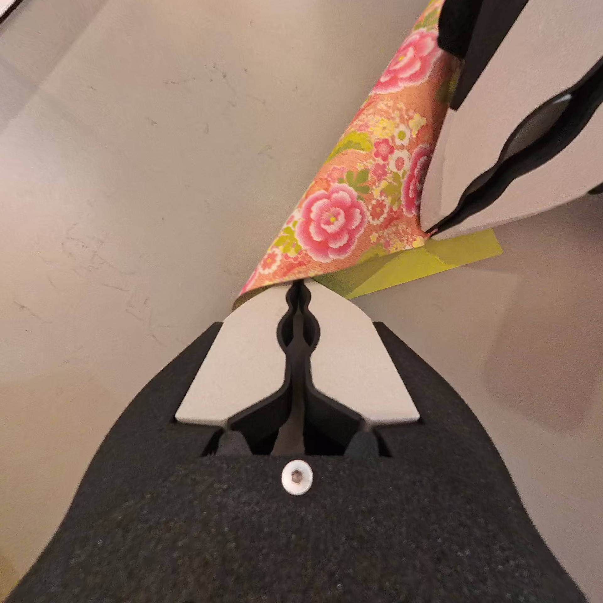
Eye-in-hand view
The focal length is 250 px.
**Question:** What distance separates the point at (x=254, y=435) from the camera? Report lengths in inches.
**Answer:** Maybe 2.7 in.

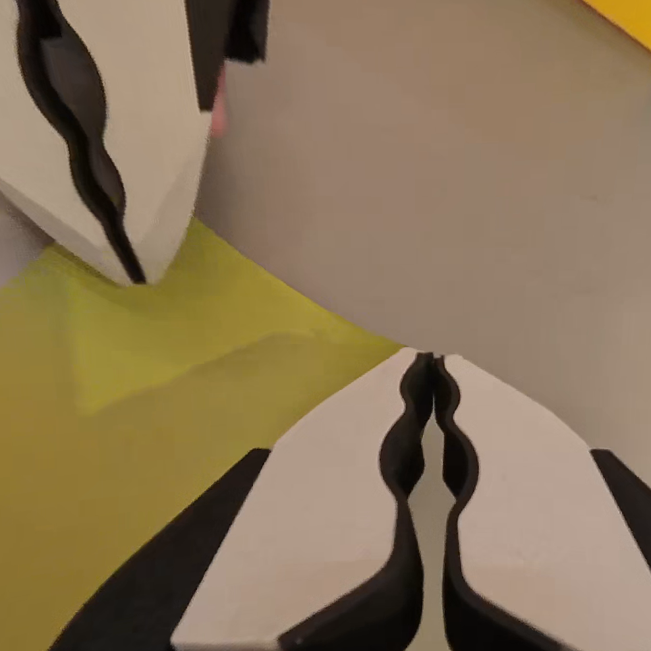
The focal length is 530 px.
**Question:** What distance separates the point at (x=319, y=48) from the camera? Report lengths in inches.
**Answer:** Maybe 9.7 in.

